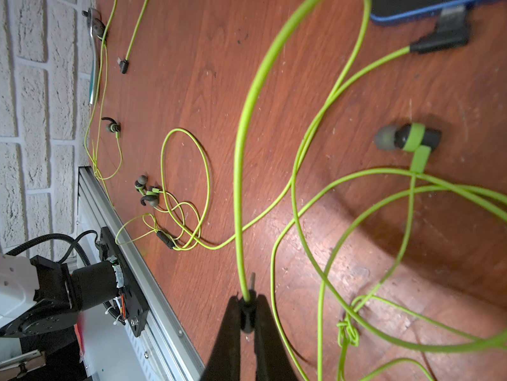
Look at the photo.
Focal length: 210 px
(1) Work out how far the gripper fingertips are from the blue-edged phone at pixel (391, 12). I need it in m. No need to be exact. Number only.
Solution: 0.14
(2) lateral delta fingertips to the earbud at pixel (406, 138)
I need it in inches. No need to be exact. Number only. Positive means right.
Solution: 3
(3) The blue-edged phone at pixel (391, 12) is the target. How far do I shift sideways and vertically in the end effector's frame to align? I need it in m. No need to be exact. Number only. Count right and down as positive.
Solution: [0.07, -0.11]
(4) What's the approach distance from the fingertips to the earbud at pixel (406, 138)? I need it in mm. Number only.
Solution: 31
